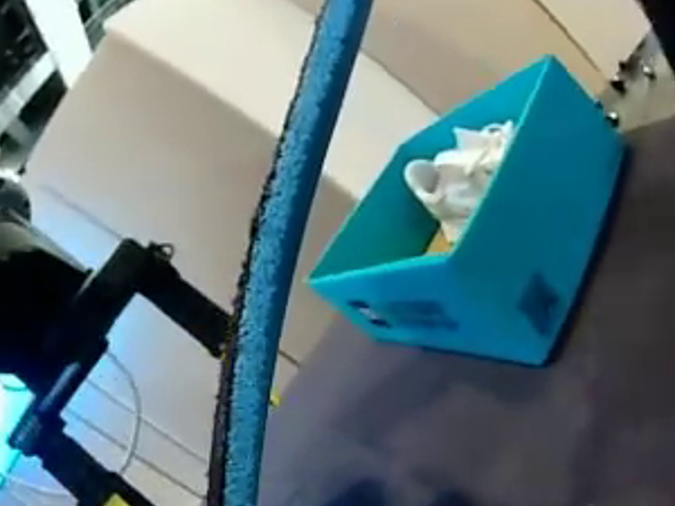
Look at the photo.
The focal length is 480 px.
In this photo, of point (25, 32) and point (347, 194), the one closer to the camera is point (347, 194).
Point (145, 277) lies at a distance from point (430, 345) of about 40.9 centimeters.
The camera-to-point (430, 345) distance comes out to 56.1 centimeters.
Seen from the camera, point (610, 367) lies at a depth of 32.7 centimeters.
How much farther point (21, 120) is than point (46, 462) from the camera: 505.1 centimeters.
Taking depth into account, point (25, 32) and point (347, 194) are 535.4 centimeters apart.
